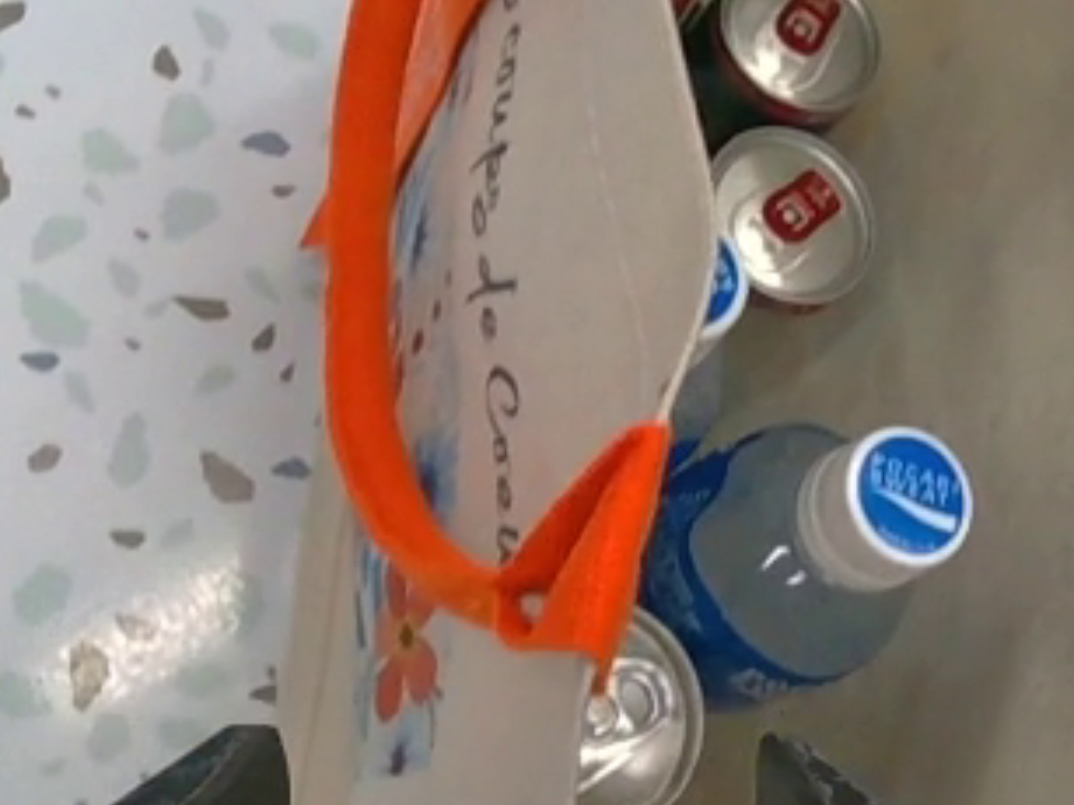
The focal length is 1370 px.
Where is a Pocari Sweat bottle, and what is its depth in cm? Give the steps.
Pixel: (792, 544)
Edges: (759, 436), (860, 663)
Size in pixels = √((860 − 759)² + (663 − 436)²) = 248 px
Real size ≈ 5.6 cm
Depth = focal length × real size / size in pixels = 1370 × 5.6 / 248 = 30.9 cm
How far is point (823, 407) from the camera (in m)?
0.435
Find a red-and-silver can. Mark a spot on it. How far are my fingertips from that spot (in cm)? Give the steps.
Where the fingertips would meet: at (517, 755), depth ≈ 14.8 cm
Red-and-silver can: at (792, 201), depth ≈ 37.1 cm
Ahead = object depth − fingertip depth = 37.1 − 14.8 = 22.3 cm
Right of the fingertips ≈ 6.2 cm
Down from the fingertips ≈ -11.4 cm
Straight-line distance = √(ahead² + right² + down²) = √(22.3² + 6.2² + (-11.4)²) = 25.8 cm
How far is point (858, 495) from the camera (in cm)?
27.1
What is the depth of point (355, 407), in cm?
31.4
